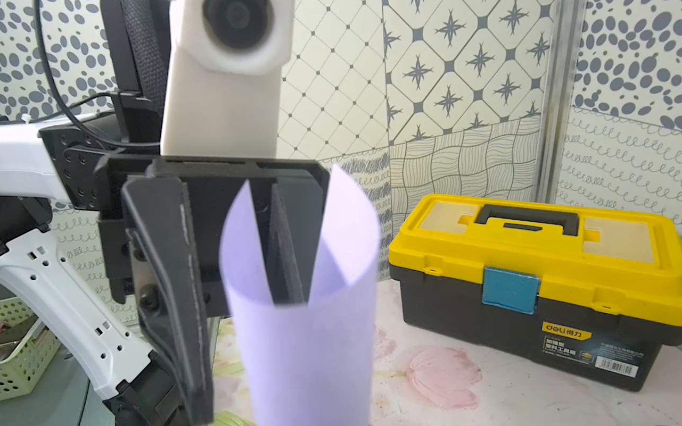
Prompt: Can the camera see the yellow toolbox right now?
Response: Yes.

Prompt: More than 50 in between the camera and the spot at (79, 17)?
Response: No.

